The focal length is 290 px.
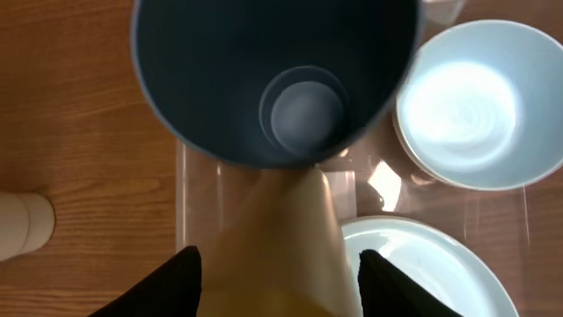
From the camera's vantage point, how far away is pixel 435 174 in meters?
0.205

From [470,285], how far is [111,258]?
0.359 metres

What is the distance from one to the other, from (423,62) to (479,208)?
0.143 m

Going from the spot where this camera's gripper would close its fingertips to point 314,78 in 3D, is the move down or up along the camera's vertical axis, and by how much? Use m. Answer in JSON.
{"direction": "up", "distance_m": 0.099}

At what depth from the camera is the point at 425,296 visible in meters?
0.064

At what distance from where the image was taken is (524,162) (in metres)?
0.206

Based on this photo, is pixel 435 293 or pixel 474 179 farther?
pixel 435 293

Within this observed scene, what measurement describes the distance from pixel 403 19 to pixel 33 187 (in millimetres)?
433

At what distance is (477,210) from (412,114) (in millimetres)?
110

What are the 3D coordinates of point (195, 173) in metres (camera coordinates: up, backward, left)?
(-0.015, -0.309, 0.094)

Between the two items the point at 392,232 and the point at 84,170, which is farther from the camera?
the point at 84,170

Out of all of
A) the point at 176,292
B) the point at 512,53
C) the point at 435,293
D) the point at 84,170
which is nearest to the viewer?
the point at 176,292

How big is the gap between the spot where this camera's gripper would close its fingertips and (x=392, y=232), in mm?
177

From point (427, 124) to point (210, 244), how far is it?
238 millimetres

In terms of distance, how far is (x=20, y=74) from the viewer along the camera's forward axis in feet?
1.179

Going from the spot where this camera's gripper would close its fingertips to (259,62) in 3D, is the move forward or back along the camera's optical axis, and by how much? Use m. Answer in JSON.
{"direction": "forward", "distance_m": 0.092}

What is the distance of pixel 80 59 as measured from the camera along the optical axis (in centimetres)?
34.5

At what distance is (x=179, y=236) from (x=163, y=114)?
0.814 ft

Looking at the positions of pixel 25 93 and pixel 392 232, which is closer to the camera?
pixel 392 232

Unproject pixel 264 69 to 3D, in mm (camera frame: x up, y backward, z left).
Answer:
(62, -197, 13)

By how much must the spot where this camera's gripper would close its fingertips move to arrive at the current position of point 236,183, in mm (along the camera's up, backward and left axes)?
(8, -205, 48)

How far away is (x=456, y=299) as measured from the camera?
0.782 ft

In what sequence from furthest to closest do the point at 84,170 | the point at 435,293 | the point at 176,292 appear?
the point at 84,170
the point at 435,293
the point at 176,292

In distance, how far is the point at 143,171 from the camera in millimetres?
320

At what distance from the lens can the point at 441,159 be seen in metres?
0.235

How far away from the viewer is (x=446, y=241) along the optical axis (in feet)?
0.755

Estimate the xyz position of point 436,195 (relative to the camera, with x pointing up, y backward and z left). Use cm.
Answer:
(-3.3, -26.4, -14.3)
